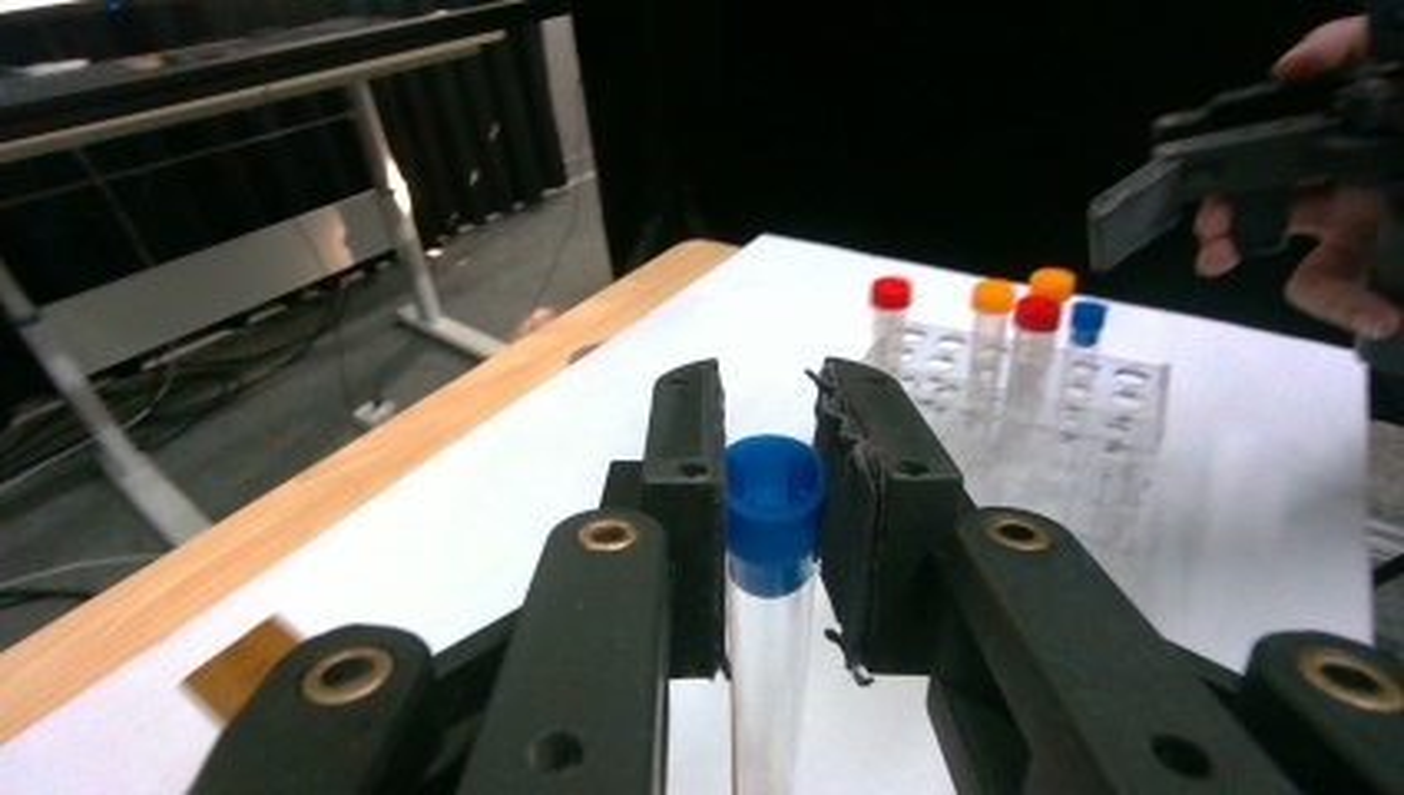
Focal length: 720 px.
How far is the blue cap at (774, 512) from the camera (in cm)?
9.5
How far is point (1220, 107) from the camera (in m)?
0.28
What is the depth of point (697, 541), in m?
0.08
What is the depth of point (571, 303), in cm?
202.9
